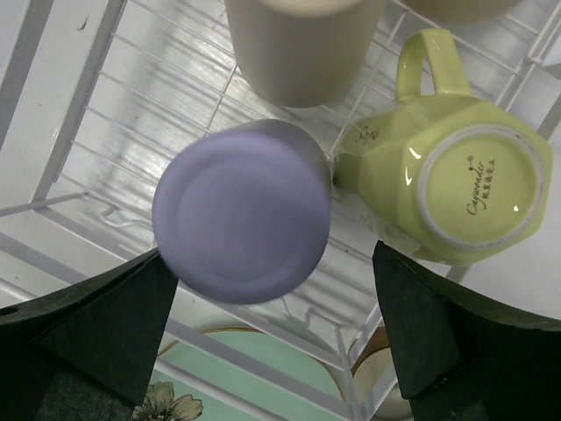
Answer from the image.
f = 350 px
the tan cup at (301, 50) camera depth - 13 cm
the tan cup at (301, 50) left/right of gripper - Right
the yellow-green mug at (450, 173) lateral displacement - Right 7 cm
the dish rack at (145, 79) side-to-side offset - Left 11 cm
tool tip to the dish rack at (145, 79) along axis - 17 cm
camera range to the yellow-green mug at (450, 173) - 13 cm
